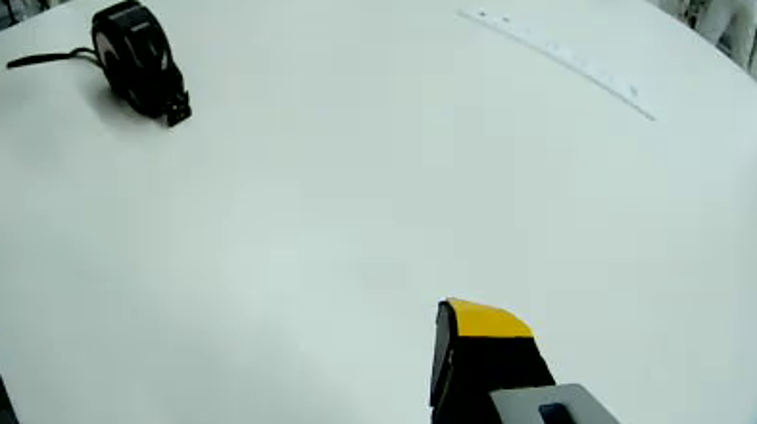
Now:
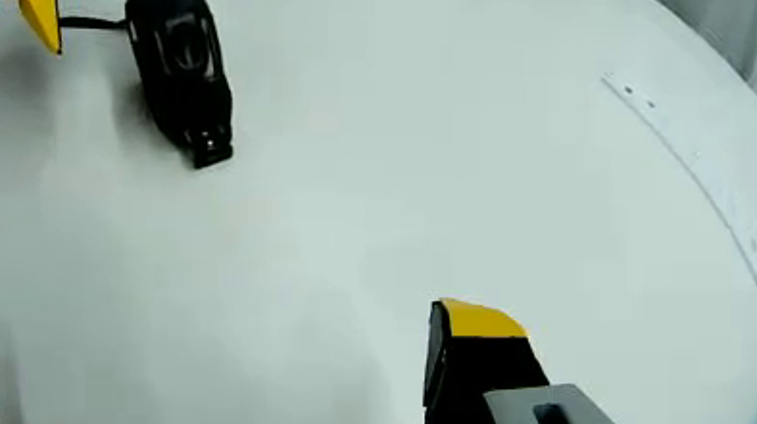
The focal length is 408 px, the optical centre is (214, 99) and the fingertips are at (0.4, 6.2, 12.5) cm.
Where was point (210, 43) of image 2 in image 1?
[163, 39]
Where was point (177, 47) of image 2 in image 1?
[143, 43]
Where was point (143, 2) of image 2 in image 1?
[108, 22]
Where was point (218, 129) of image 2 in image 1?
[178, 98]
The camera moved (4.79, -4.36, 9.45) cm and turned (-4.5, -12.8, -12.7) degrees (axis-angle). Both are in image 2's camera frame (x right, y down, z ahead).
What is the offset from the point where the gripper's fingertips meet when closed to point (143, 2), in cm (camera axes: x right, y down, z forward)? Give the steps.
Match in image 1: (108, 22)
Lens distortion: small
Without the rotation = (108, 22) rotated by (4.5, 12.8, 12.7) degrees = (222, -20)
Disparity in x = 222 - 143 = 79 px
Pixels from centre = 222 - 214 = 8 px
Depth = (focal length · move right - pixels from centre · move ahead) / disparity = (408 · 4.79 - 8 · 9.45) / 79 = (1954.32 - 75.6) / 79 = 1878.72 / 79 = 23.8 cm
Right of the camera ≈ -4.3 cm
Down from the camera ≈ -5.8 cm
Offset = (right, down, depth) - fingertips = (-4.3, -5.8, 23.8) - (0.4, 6.2, 12.5) = (-4.7, -12.0, 11.3) cm
Is that point where the fingertips would close? no
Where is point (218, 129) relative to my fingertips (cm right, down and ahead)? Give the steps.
Match in image 1: (178, 98)
Lens distortion: small
Without the rotation = (178, 98) rotated by (4.5, 12.8, 12.7) degrees = (274, 68)
Disparity in y = 68 - 129 = -61 px
Pixels from centre = 68 - 99 = -31 px
Depth = (focal length · move down - pixels from centre · move ahead) / disparity = (408 · (-4.36) - (-31) · 9.45) / (-61) = (-1778.88 - (-292.95)) / (-61) = -1485.93 / (-61) = 24.4 cm
Right of the camera = (x - centre x) · depth / focal length = (218 - 214) · 24.4 / 408 = 0.2 cm
Down from the camera = (y - centre y) · depth / focal length = (129 - 99) · 24.4 / 408 = 1.8 cm
Offset = (right, down, depth) - fingertips = (0.2, 1.8, 24.4) - (0.4, 6.2, 12.5) = (-0.2, -4.4, 11.9) cm
Is that point where the fingertips would close? no
